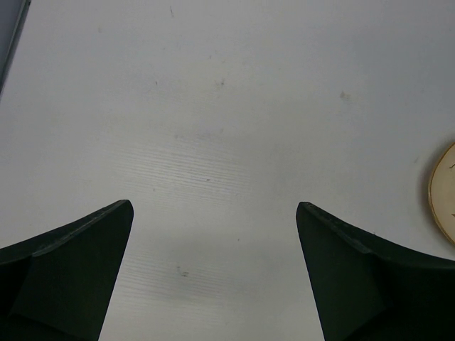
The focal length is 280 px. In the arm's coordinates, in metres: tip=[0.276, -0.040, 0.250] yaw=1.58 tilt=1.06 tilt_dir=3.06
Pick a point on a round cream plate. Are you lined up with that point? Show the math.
Round cream plate: pixel (441, 186)
Going straight down, the gripper lands at: (194, 215)
Error right in the picture ≈ 0.378 m
Error up in the picture ≈ 0.047 m
Picture right, in the arm's axes = (cos(yaw), sin(yaw)) = (cos(1.58), sin(1.58)) = (-0.009, 1.000)
Picture up, in the arm's axes = (-sin(yaw), cos(yaw)) = (-1.000, -0.009)
Move = error right * picture right + error up * picture up = 0.378 * (-0.009, 1.000) + 0.047 * (-1.000, -0.009) = (-0.050, 0.378) m
Target = tip + move = (0.276, -0.040) + (-0.050, 0.378) = (0.226, 0.338) m
Distance to move = sqrt((-0.050)^2 + 0.378^2) = 0.381 m
Lined up (within 0.02 m)? 0.381 >= 0.02, so no
